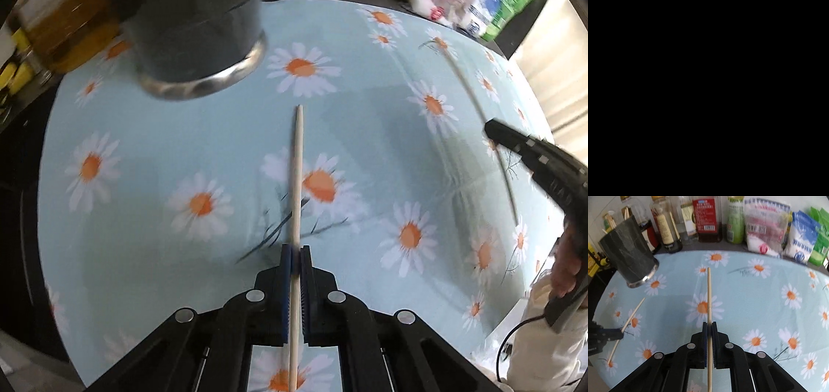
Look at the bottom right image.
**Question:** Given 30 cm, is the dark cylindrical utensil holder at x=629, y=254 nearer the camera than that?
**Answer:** Yes.

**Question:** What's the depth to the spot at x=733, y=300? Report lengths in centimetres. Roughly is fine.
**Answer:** Roughly 18 cm from the viewpoint.

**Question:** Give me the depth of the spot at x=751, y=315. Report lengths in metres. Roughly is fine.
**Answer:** 0.16 m.

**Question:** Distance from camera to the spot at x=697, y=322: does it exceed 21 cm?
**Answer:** No.

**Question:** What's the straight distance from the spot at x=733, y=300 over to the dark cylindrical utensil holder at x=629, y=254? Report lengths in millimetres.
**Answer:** Straight line: 235 mm.

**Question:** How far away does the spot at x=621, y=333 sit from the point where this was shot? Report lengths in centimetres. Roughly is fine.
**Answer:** 16 cm.

